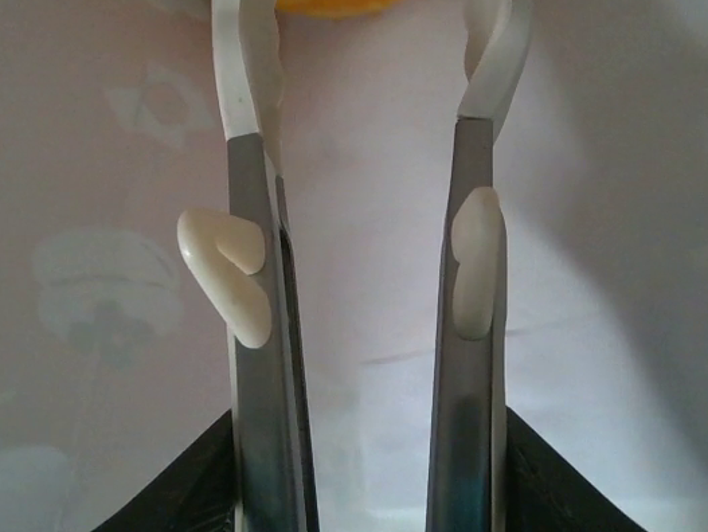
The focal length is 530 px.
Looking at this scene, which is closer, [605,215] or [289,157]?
[605,215]

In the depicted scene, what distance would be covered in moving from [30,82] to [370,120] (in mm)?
125

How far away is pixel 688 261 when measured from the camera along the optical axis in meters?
0.133

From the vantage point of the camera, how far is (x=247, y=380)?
0.082m

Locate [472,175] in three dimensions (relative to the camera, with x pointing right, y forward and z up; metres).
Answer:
(0.020, 0.088, 0.015)

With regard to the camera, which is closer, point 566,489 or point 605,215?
point 566,489

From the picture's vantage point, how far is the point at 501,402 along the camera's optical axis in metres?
0.081

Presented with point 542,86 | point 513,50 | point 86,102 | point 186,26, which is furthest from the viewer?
point 186,26

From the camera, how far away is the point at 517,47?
97mm

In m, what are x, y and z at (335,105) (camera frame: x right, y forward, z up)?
(-0.009, 0.241, 0.074)

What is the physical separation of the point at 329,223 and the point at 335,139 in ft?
0.127

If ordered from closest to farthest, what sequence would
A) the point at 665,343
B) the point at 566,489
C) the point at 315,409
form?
the point at 566,489, the point at 665,343, the point at 315,409

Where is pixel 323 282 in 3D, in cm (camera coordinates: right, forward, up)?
(-1.4, 24.5, -0.8)

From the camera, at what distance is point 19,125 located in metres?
0.175

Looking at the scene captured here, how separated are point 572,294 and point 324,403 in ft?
0.428

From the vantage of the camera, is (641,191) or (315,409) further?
(315,409)

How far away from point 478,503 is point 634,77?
4.91 inches

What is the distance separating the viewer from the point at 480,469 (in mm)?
77

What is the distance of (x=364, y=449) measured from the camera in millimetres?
224

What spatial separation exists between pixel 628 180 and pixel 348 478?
0.541 feet

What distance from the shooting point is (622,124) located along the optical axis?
14.5 centimetres

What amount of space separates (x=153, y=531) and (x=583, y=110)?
15.1 cm

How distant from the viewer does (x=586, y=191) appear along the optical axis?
153mm
